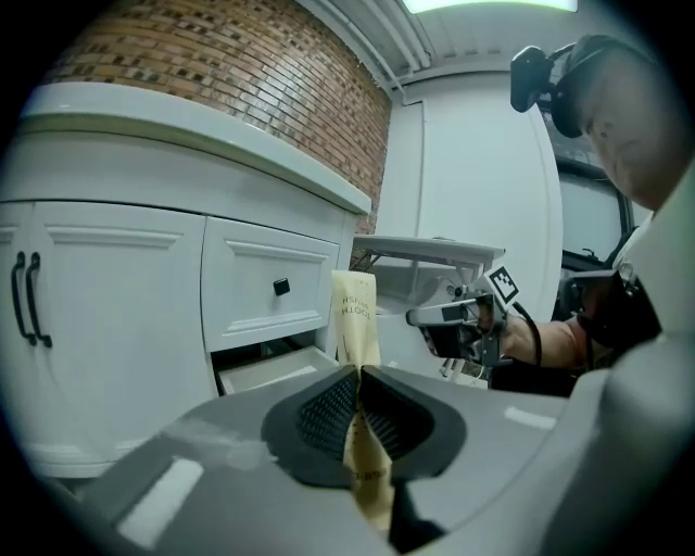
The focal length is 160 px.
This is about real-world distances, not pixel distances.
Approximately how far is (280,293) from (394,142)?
67.52 inches

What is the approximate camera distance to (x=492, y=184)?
0.853 meters

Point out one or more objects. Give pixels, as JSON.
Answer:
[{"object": "packet", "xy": [355, 316]}]

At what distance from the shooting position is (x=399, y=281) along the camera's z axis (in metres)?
1.201

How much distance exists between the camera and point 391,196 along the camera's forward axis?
4.184 ft

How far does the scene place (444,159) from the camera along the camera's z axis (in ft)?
3.362

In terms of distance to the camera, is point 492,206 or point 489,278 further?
point 492,206

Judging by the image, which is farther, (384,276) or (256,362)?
(384,276)

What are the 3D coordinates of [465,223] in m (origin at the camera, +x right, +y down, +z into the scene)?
(0.802, -0.405, 0.981)

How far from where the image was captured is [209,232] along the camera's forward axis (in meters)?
0.198

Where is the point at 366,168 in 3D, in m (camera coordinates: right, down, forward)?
(0.122, -0.877, 1.136)

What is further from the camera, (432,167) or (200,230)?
(432,167)

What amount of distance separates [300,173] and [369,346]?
0.990 ft

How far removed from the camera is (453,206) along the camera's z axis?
1020mm

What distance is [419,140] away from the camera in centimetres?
112.3

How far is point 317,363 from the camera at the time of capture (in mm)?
428

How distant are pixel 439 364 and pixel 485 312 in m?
0.596

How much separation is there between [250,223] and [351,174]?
1022mm
